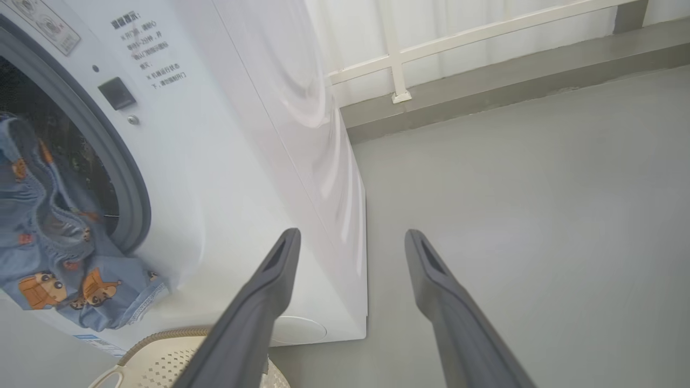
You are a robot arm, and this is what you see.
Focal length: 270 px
* **grey seal (x, y):** 130,178
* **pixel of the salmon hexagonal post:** not in frame
* **white railing post pixel:** 399,97
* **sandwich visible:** no
* **true distance the surface at 256,221 to the surface at 527,293:** 47.2 centimeters
